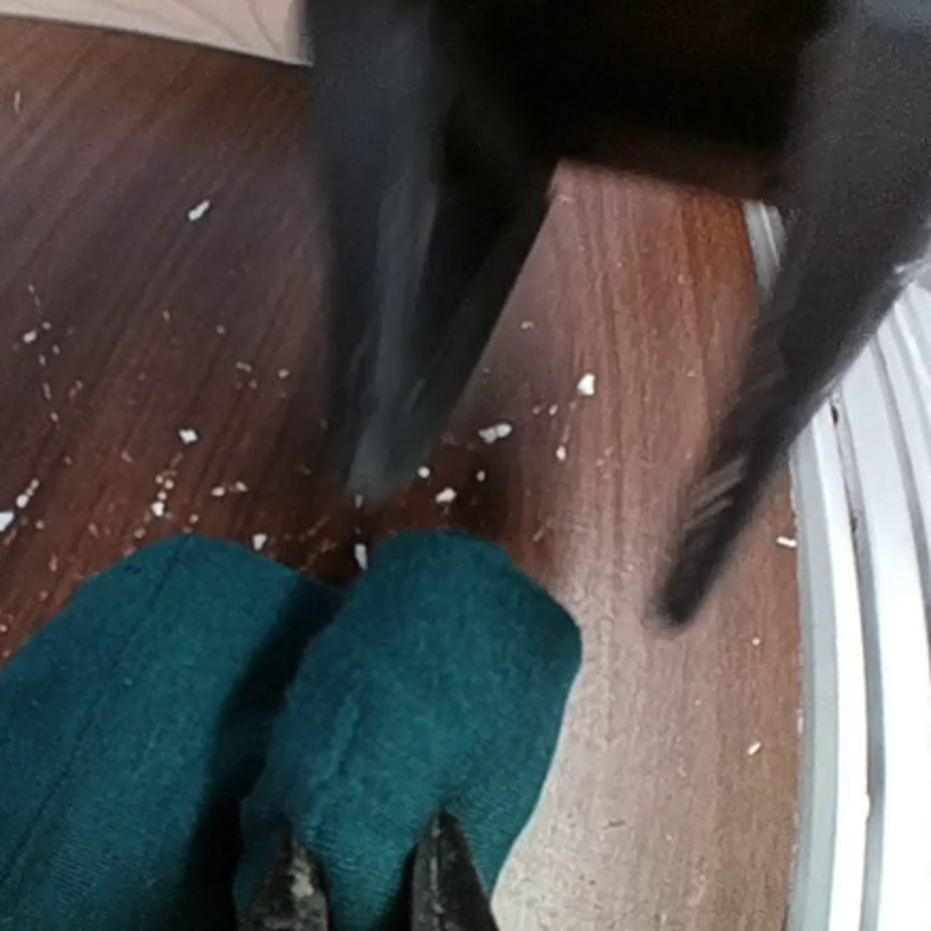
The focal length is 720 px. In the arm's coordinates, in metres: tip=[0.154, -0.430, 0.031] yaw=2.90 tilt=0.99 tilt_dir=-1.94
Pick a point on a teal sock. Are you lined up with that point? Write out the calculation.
Teal sock: pixel (279, 738)
Where the gripper would land if it went straight down: (344, 851)
Error right in the image ≈ -0.014 m
Error up in the image ≈ 0.014 m
Image right, in the arm's axes = (cos(yaw), sin(yaw)) = (cos(2.90), sin(2.90)) = (-0.971, 0.239)
Image up, in the arm's axes = (-sin(yaw), cos(yaw)) = (-0.239, -0.971)
Move = error right × image right + error up × image up = -0.014 × (-0.971, 0.239) + 0.014 × (-0.239, -0.971) = (0.010, -0.017) m
Target = tip + move = (0.154, -0.430) + (0.010, -0.017) = (0.164, -0.447) m
Distance to move = √(0.010² + (-0.017)²) = 0.01972 m
Lined up (within 0.02 m)? 0.01972 < 0.02, so yes
